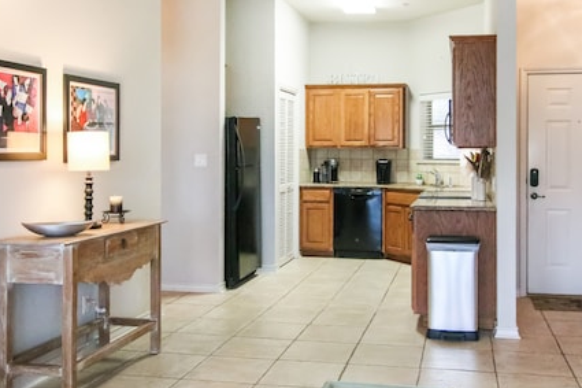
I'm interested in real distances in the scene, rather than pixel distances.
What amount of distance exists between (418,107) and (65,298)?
248 inches

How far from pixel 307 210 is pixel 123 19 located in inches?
172

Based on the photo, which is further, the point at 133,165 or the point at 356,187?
the point at 356,187

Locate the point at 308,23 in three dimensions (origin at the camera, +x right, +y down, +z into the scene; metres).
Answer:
(0.22, -2.12, 9.12)

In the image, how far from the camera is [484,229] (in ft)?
16.7

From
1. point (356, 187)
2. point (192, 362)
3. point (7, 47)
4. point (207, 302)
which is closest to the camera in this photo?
point (7, 47)

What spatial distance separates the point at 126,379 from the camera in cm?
402

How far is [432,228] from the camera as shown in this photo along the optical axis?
5207mm

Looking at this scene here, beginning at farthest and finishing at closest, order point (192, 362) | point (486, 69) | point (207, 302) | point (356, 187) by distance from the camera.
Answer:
point (356, 187), point (207, 302), point (486, 69), point (192, 362)

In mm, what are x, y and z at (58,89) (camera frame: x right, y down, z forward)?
(-1313, -587, 4060)

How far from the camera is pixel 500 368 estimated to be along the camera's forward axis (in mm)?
4309

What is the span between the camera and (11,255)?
3.46m

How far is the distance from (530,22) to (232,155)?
9.26 ft

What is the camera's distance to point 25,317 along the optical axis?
3.81 metres

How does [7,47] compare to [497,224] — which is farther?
[497,224]

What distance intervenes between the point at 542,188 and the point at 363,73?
3306mm

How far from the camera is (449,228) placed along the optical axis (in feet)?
16.9

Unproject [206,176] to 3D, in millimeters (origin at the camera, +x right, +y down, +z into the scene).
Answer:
(-762, -160, 6532)

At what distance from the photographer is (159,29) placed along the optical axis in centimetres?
538

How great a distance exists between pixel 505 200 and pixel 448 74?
3.95 metres

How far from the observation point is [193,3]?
21.2ft

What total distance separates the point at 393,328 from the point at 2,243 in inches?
113

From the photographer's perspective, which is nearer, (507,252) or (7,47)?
(7,47)
